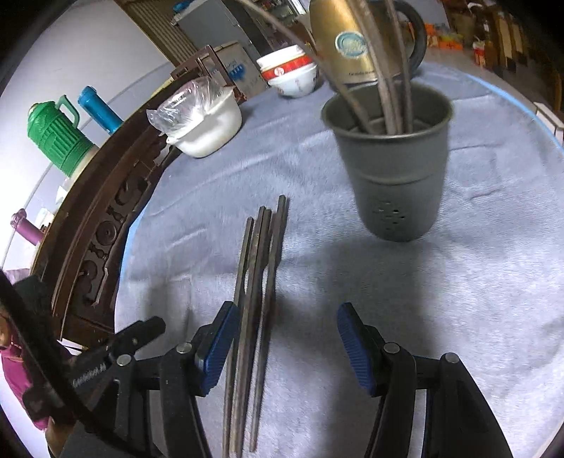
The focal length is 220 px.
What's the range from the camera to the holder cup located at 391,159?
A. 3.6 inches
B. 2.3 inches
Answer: A
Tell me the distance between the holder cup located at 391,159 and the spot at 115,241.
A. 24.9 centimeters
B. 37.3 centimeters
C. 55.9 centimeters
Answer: C
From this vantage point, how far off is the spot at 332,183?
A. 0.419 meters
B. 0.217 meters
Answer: B
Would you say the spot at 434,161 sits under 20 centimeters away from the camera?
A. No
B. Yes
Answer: B
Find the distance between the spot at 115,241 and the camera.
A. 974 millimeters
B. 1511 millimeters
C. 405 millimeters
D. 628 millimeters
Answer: C
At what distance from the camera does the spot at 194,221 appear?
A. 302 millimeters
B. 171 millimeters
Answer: A
